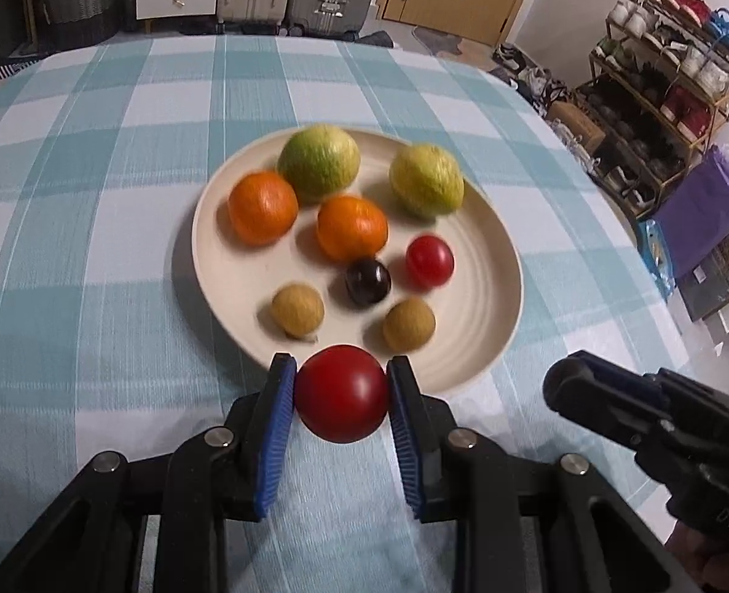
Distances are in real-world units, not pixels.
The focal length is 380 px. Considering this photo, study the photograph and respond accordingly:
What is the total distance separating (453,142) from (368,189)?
0.149 metres

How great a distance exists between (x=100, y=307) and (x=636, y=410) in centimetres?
28.0

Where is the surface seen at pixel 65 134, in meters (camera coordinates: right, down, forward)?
(-0.282, -0.148, 0.249)

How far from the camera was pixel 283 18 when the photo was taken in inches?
56.62

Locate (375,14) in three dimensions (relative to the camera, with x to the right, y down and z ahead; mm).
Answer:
(111, -1952, 2103)

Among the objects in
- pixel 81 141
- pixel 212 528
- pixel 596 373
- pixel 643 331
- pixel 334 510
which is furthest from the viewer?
pixel 643 331

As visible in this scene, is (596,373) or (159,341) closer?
(596,373)

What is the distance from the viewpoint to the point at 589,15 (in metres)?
1.683

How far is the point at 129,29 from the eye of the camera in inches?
50.47

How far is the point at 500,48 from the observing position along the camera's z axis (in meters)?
2.206

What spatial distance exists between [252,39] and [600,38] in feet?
8.188

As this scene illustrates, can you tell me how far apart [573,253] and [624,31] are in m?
1.819

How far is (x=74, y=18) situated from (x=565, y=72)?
2978 mm

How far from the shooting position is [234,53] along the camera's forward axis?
379mm

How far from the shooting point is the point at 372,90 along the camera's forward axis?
0.396 m

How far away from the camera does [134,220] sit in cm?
22.9

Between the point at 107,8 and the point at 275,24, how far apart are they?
2.896 feet

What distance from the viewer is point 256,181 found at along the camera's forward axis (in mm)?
217

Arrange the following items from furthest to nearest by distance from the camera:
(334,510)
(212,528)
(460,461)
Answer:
(334,510) → (460,461) → (212,528)

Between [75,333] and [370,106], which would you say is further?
[370,106]

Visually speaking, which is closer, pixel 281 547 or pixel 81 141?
pixel 281 547

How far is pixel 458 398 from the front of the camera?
0.750 ft

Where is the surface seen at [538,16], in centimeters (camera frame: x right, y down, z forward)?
(140.3, -210.9, 209.7)
